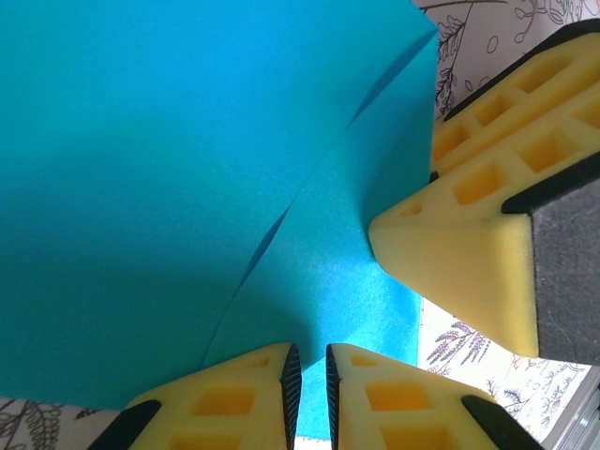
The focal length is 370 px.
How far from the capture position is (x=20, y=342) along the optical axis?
60 millimetres

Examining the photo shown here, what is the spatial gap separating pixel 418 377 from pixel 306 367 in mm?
34

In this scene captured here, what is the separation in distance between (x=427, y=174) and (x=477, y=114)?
2.0 cm

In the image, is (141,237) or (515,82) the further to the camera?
(515,82)

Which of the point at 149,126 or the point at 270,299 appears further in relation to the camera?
the point at 270,299

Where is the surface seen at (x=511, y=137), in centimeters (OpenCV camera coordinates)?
(4.1, -1.7, 7.1)

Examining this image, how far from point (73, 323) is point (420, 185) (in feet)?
0.28

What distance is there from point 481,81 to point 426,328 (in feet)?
0.27

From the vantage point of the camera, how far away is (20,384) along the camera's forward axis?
0.200ft

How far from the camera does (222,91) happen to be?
0.225ft

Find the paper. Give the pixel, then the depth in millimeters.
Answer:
(188, 187), 69 millimeters

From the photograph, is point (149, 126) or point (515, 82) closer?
point (149, 126)

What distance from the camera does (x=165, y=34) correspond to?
60 mm

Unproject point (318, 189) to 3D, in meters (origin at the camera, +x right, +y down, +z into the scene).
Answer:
(0.004, -0.008, 0.086)

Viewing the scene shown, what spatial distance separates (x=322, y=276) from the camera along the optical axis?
0.09 m

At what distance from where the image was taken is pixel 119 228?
6.4cm

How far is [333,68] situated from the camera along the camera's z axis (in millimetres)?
80

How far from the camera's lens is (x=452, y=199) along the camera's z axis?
0.07 meters
